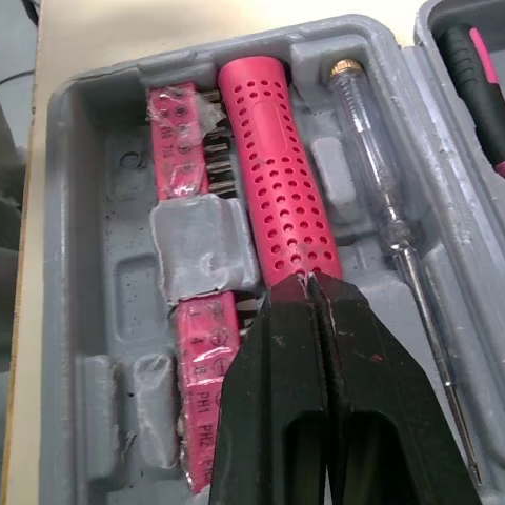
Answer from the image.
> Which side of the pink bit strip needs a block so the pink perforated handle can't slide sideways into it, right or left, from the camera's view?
Right
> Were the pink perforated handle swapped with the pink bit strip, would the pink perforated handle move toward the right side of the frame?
No
